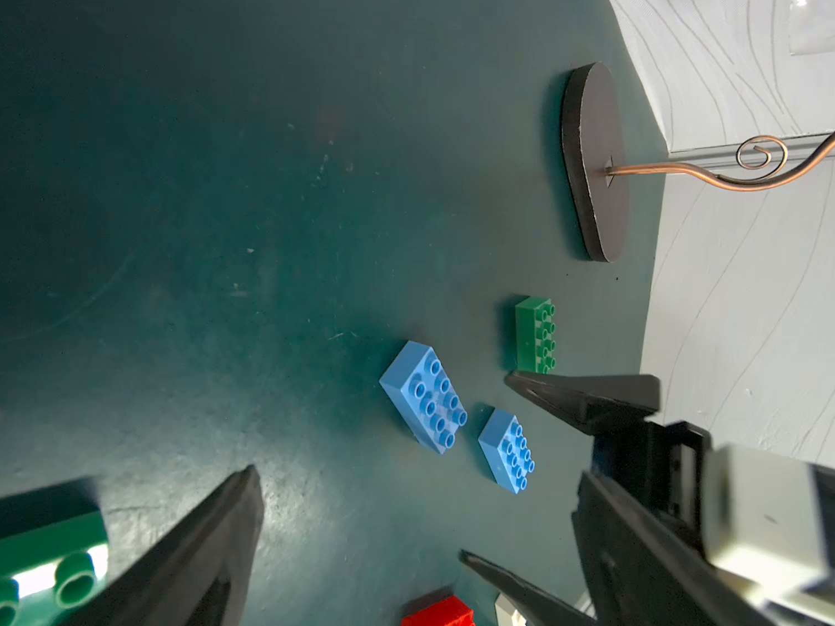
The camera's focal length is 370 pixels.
With the gripper as reference, the green studded plastic brick at (535, 313) sits to the right.
From the fingertips, the distance to the blue brick at (416, 382) comes to 11 centimetres.
Ignoring sideways offset, the green studded plastic brick at (535, 313) is ahead of the fingertips along the tool axis by 21 centimetres.
